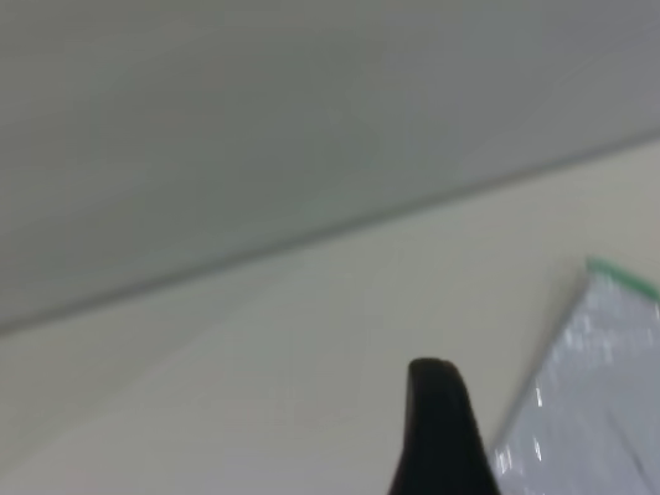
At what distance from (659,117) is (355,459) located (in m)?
0.448

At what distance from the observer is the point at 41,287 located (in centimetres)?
72.1

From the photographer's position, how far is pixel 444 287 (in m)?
0.753

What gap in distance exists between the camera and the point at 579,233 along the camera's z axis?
763 millimetres

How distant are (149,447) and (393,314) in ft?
0.866

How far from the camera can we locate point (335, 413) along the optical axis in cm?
71.2

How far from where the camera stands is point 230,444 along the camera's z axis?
0.709 m

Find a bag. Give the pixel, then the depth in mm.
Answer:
[627, 417], 684 mm

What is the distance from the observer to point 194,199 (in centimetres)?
65.7

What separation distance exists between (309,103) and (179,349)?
0.305 m

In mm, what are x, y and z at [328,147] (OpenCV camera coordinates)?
(-2, -85, 642)

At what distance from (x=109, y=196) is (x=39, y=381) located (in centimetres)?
24.8

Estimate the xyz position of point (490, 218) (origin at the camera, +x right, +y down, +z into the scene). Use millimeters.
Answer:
(164, -29, 779)

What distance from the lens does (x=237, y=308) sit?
0.766 metres

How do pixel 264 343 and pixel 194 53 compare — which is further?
pixel 264 343

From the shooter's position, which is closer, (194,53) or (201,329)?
(194,53)

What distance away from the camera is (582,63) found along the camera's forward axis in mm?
640
